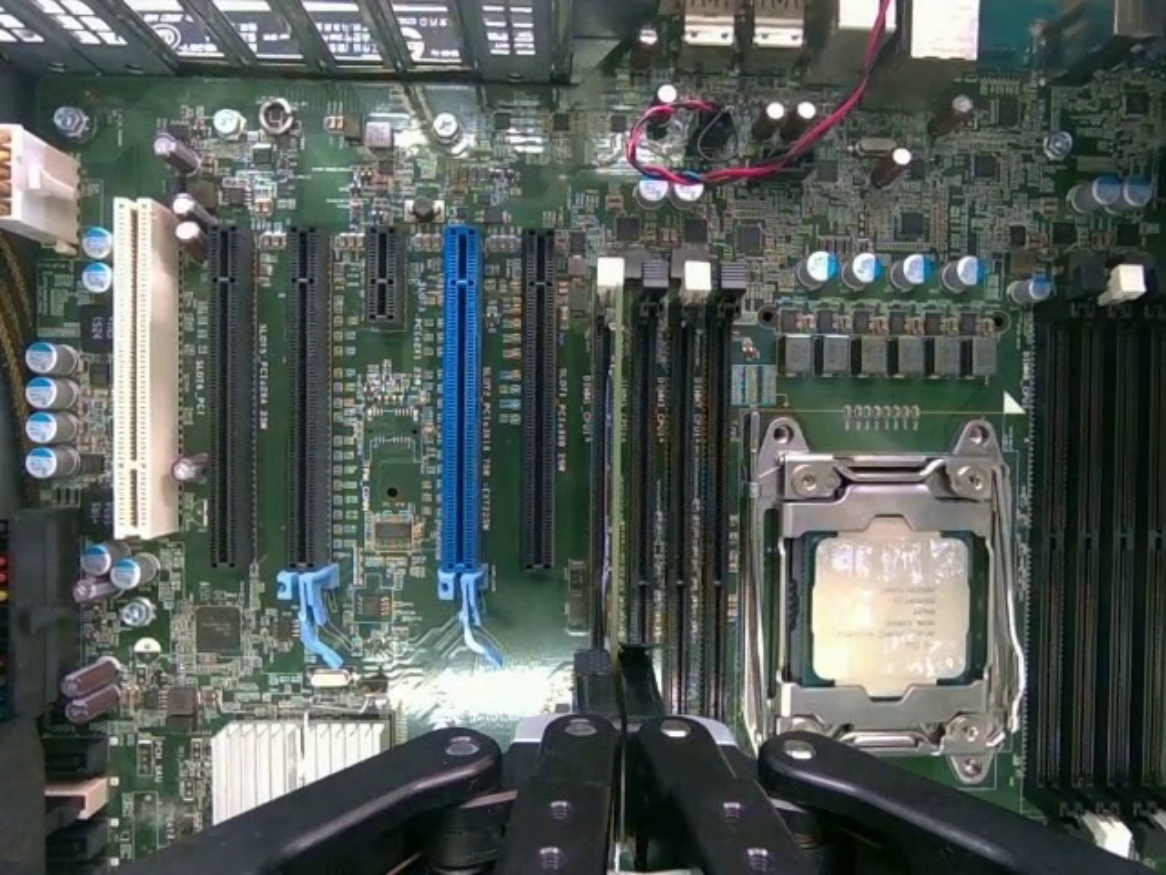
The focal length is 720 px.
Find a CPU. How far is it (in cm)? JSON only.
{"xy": [893, 611], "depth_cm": 19.4}
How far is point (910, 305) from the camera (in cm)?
19.9
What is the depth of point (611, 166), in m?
0.196
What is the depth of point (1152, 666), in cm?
20.2
